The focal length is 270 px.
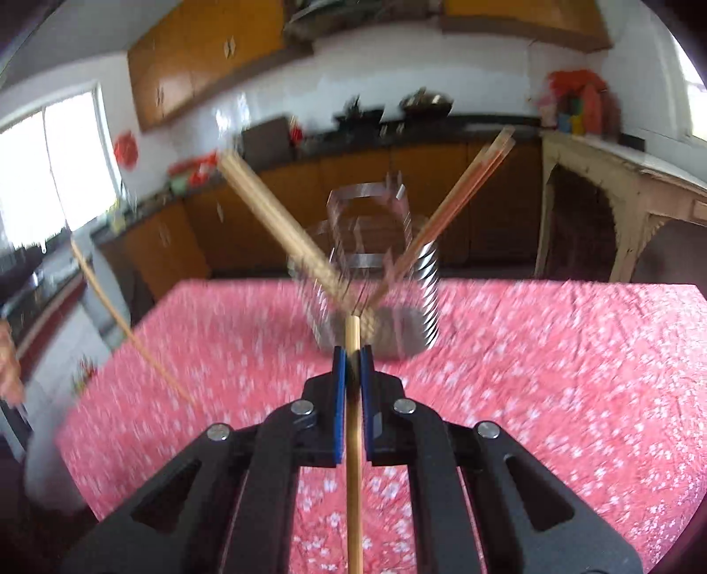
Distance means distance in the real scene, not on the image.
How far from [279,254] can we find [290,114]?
1050 mm

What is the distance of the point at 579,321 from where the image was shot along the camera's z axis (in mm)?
262

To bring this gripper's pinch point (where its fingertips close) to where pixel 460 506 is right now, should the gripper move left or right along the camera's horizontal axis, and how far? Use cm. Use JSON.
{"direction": "right", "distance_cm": 2.2}

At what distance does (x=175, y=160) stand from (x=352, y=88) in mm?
1819

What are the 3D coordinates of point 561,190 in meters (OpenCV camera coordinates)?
(0.984, -0.462, 0.936)

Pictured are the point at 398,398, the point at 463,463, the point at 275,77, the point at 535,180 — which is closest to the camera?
the point at 463,463

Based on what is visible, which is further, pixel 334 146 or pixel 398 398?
pixel 334 146

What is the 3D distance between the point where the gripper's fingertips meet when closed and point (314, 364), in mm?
192

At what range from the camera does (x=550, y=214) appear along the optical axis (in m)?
1.029

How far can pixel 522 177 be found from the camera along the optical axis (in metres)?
1.062

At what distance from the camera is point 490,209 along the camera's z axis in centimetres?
121.5

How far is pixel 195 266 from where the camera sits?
1.811 m

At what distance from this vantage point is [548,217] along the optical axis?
1.040 m

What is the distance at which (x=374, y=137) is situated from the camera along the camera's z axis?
1267 mm

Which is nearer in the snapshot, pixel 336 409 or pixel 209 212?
pixel 336 409

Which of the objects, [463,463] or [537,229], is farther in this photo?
[537,229]

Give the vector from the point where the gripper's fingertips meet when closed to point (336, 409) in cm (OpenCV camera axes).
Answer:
(-0.6, 0.2, -4.8)

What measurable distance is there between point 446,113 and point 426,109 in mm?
129

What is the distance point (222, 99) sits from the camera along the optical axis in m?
1.640

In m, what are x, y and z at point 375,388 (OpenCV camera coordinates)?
(0.008, 0.035, 0.090)

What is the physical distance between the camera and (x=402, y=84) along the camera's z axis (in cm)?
136.3

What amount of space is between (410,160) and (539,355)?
1.162 metres

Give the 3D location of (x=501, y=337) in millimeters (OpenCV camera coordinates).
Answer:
(175, 58, 282)

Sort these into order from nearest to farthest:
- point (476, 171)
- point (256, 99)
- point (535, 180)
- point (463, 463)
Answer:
1. point (463, 463)
2. point (476, 171)
3. point (535, 180)
4. point (256, 99)

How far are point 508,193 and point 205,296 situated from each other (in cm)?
134.0

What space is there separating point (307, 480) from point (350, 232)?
10.26 inches

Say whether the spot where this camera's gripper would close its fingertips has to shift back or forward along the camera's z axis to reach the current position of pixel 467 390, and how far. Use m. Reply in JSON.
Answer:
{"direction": "forward", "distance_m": 0.109}
